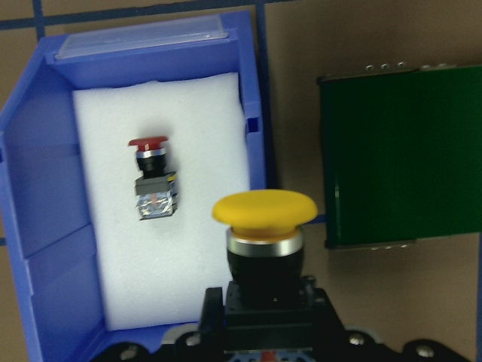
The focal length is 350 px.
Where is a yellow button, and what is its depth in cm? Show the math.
Location: (258, 214)
Edges: (212, 214), (316, 214)
Size in the image = 316 - 212 = 104 px
Real size ≈ 4.1 cm
Depth = focal length * real size / size in the image = 350 * 4.1 / 104 = 13.8 cm
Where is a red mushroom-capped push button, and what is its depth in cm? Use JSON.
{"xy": [149, 143], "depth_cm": 32.6}
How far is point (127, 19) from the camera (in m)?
0.374
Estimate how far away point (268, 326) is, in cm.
12.1
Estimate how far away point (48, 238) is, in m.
0.301
